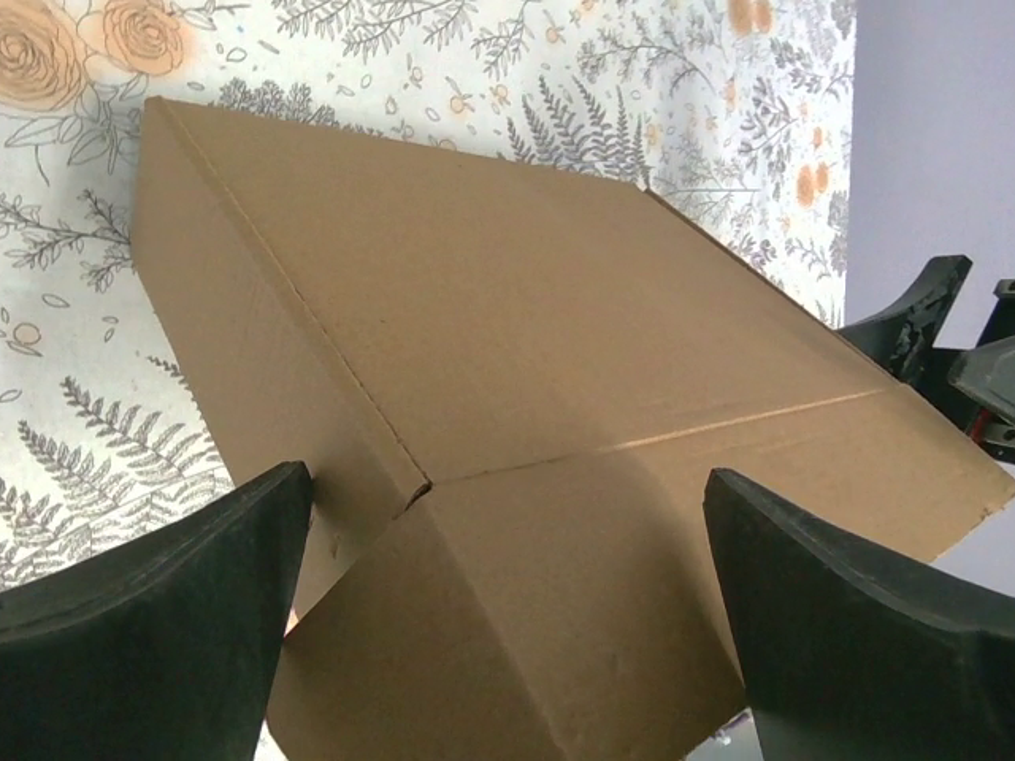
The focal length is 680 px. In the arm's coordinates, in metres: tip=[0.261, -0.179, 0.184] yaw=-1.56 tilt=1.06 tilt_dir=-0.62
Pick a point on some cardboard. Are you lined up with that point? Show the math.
Cardboard: at (465, 332)
Spot straight below the gripper: (511, 473)
Error right in the picture ≈ 0.010 m (measured parallel to the ground, though from here the point appears left of the landing spot)
Error up in the picture ≈ 0.031 m
Picture right, in the arm's axes = (cos(yaw), sin(yaw)) = (cos(-1.56), sin(-1.56)) = (0.011, -1.000)
Picture up, in the arm's axes = (-sin(yaw), cos(yaw)) = (1.000, 0.011)
Move = error right · picture right + error up · picture up = 0.010 · (0.011, -1.000) + 0.031 · (1.000, 0.011) = (0.031, -0.010) m
New position = tip + move = (0.261, -0.179) + (0.031, -0.010) = (0.292, -0.189) m
Distance to move = √(0.031² + (-0.010)²) = 0.033 m
Lined up (within 0.02 m)? 0.033 ≥ 0.02, so no
